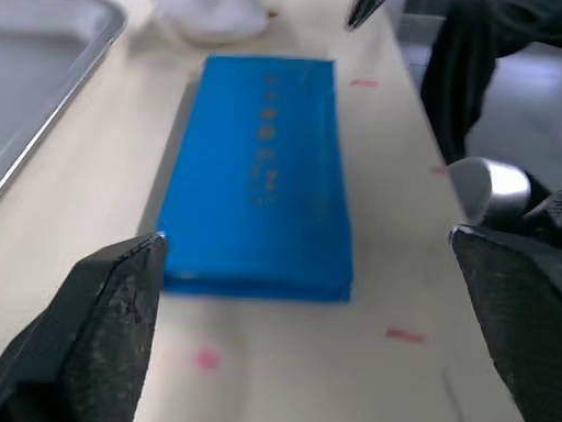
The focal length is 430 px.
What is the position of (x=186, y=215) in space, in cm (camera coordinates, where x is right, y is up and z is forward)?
(-4.3, -0.2, 19.3)

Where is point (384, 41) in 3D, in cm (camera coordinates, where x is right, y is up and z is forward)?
(8.5, 13.9, 35.3)

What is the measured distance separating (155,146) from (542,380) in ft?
0.746

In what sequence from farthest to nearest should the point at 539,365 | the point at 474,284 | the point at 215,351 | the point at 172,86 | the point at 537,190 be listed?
the point at 537,190 > the point at 172,86 > the point at 215,351 > the point at 474,284 > the point at 539,365

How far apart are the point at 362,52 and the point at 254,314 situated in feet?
0.792

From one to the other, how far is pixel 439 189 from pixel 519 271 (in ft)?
0.579

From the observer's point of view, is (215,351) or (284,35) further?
(284,35)

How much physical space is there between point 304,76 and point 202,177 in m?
0.103

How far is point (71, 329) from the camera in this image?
0.060 metres

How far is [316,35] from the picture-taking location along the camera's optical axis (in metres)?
0.357

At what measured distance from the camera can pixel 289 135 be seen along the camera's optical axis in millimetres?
231

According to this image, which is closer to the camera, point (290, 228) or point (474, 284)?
point (474, 284)

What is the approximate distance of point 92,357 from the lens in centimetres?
6.2

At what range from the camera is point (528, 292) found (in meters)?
0.074

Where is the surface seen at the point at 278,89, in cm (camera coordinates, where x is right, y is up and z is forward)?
(-0.2, 7.2, 25.7)

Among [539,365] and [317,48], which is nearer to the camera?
[539,365]

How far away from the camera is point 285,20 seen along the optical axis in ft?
1.210

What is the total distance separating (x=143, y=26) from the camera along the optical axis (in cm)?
35.1

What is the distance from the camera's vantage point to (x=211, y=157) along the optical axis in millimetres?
219

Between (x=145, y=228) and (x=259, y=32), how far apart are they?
8.49 inches

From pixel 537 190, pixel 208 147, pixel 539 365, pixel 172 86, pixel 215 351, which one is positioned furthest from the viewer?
pixel 537 190

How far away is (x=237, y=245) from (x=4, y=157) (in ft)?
0.424

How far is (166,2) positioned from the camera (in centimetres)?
29.8
